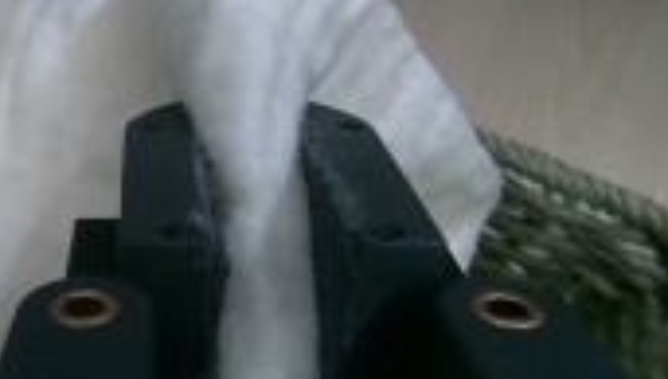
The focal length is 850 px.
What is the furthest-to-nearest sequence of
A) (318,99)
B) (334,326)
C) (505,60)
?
(505,60)
(318,99)
(334,326)

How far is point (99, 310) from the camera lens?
7.2 centimetres

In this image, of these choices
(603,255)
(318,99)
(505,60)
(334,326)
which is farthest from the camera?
(505,60)

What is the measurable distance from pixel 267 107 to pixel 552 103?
0.26 meters

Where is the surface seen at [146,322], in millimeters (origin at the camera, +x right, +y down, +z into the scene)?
(-16, 11, 70)

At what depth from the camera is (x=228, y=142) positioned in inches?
3.98

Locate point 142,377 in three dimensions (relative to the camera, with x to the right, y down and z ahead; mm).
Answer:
(-15, 14, 64)

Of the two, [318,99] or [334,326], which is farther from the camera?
[318,99]

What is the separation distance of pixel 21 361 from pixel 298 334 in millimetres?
37

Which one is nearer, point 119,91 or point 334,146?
point 334,146

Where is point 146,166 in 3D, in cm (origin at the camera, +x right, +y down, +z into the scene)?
(-2.1, -0.3, 9.2)

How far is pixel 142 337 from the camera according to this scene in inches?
2.68

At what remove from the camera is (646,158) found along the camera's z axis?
33.9 centimetres

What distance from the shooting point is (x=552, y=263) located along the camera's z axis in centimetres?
21.0

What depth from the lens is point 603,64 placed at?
35.5cm

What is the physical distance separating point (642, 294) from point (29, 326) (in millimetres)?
161

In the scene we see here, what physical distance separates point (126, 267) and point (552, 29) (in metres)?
0.31

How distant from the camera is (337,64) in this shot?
0.12m

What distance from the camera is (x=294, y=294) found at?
0.10 meters

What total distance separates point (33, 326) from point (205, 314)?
1.9 cm

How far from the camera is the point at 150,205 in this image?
0.277 ft
